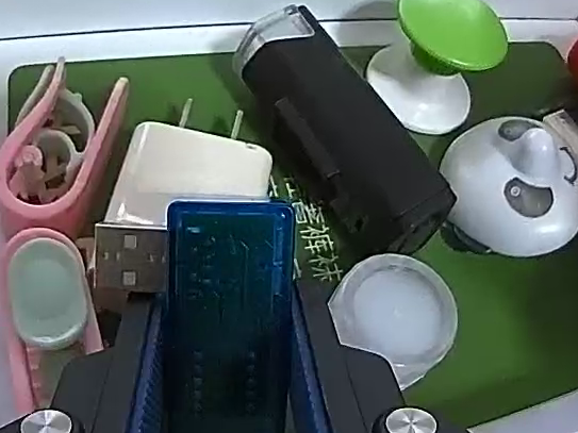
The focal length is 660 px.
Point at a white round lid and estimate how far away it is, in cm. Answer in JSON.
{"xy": [393, 313], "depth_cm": 12.5}
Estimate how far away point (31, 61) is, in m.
0.18
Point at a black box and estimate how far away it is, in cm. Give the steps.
Location: (345, 132)
Endpoints: (291, 172), (381, 99)
Span in pixels = sqrt((381 - 291)**2 + (172 - 99)**2) = 116 px
True span ~ 2.8 cm
Distance from the camera = focal length * true span / span in pixels = 660 * 2.8 / 116 = 15.9 cm
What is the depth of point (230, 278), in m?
0.11
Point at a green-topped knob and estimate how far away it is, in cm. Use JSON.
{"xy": [446, 52], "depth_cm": 16.1}
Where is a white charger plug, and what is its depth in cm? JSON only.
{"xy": [196, 164], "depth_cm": 14.2}
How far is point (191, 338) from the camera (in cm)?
11.3
